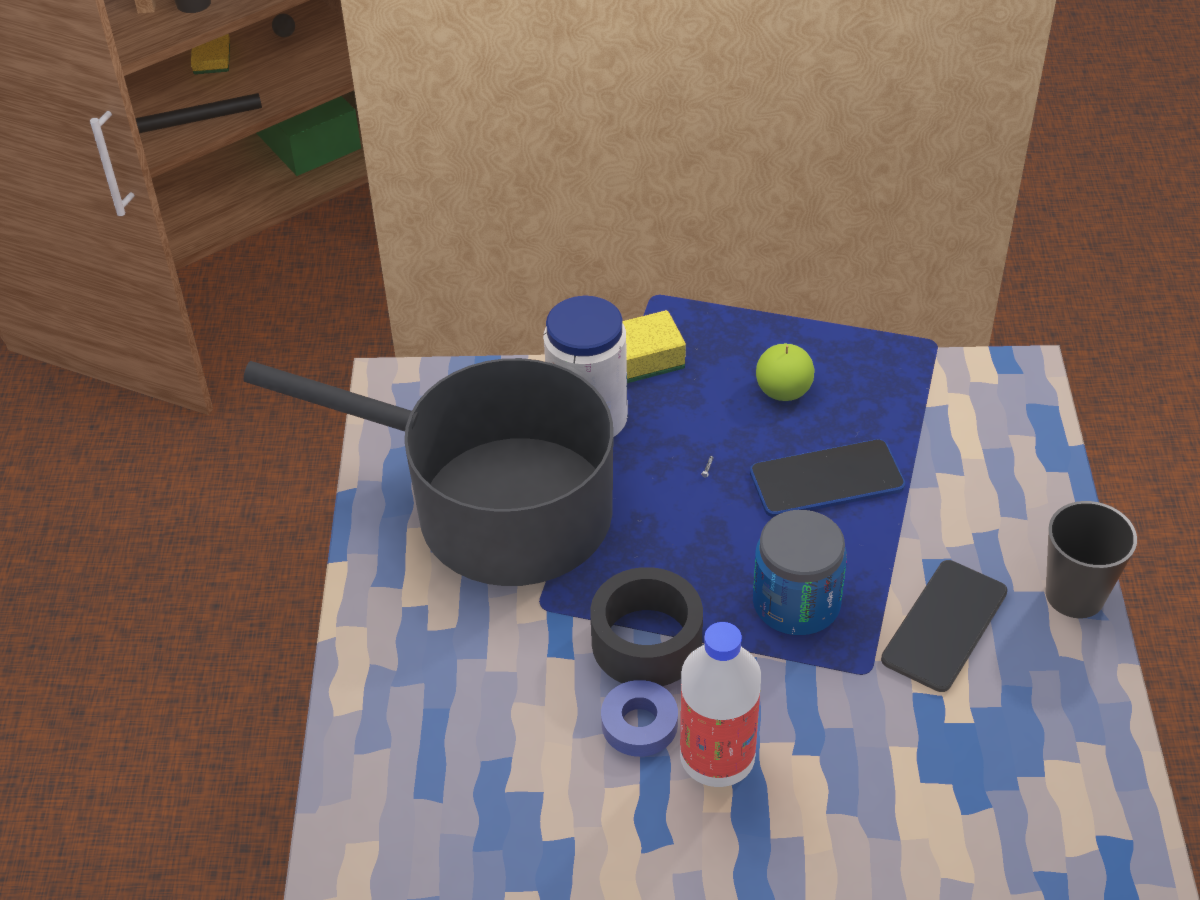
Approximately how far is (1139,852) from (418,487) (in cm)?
72.1

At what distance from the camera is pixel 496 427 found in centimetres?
181.8

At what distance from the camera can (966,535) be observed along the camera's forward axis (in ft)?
5.704

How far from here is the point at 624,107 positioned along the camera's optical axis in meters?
2.051

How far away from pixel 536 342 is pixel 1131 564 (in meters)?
0.904

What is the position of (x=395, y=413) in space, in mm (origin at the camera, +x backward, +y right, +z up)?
(-1706, -197, 35)

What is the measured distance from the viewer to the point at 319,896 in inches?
58.72

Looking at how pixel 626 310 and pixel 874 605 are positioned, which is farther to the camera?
pixel 626 310

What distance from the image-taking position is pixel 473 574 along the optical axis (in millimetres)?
1707

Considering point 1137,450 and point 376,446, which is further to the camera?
point 1137,450

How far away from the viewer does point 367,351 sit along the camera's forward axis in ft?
9.267

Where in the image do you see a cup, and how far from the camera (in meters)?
[1088,544], 1.674 meters

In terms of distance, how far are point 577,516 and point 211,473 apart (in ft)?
3.738

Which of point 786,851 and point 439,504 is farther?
point 439,504

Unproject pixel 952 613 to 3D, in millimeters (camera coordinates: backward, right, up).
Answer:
(-1665, 332, -154)

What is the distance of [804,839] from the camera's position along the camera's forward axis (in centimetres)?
151.7

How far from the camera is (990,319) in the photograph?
2303mm

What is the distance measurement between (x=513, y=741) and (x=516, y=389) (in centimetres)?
37.6
